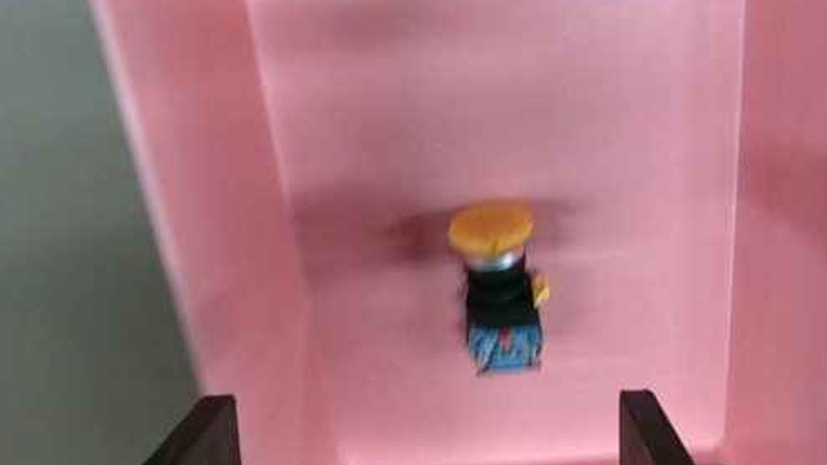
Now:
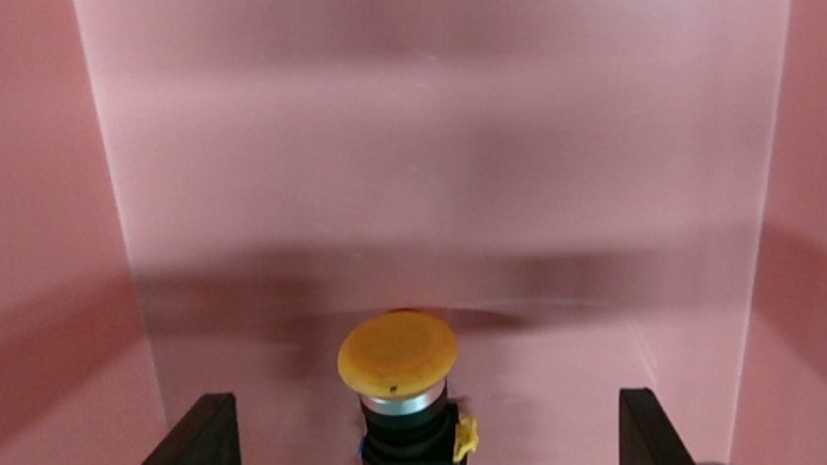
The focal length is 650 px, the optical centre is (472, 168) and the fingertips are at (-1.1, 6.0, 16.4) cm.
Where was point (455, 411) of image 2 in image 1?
[529, 275]
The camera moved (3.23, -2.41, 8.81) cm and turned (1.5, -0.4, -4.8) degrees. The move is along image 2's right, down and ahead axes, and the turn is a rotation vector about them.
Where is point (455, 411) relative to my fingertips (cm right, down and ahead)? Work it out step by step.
Same point in image 1: (529, 275)
Lens distortion: small
With the camera's turn undone = (529, 275) rotated by (-1.5, 0.4, 4.8) degrees = (524, 297)
Parallax in y = 297 - 411 = -114 px
Pixels from centre = 297 - 168 = 129 px
Depth = (focal length * move down - pixels from centre * move ahead) / parallax = (650 * (-2.41) - 129 * 8.81) / (-114) = (-1566.5 - 1136.49) / (-114) = -2702.99 / (-114) = 23.7 cm
Right of the camera = (x - centre x) * depth / focal length = (455 - 472) * 23.7 / 650 = -0.6 cm
Down from the camera = (y - centre y) * depth / focal length = (411 - 168) * 23.7 / 650 = 8.9 cm
From the fingertips = (right, down, depth) - fingertips = (-0.6, 8.9, 23.7) - (-1.1, 6.0, 16.4) = (0.5, 2.9, 7.3) cm
If I closed now, would that point be between the fingertips? no
